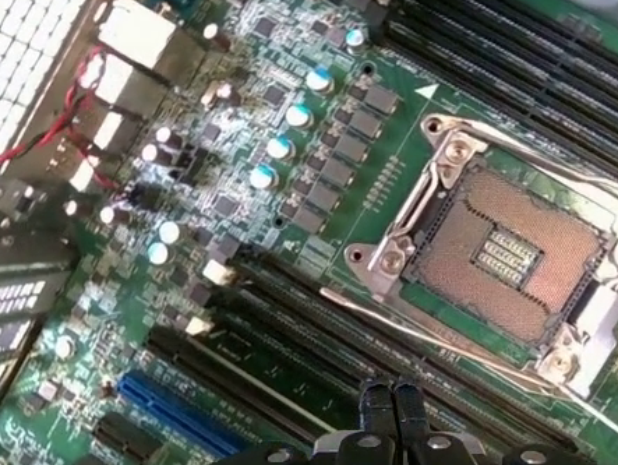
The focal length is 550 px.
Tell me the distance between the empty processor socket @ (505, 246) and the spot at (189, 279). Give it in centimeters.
12.1 cm
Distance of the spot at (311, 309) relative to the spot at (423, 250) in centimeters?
4.7 cm
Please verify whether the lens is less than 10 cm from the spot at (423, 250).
No
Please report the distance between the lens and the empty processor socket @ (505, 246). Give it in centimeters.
19.5 cm
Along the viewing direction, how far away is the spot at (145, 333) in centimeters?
22.2 cm
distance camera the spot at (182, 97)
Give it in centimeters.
22.0 cm
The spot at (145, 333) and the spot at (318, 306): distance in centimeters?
7.2 cm
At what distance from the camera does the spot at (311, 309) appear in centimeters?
20.7 cm
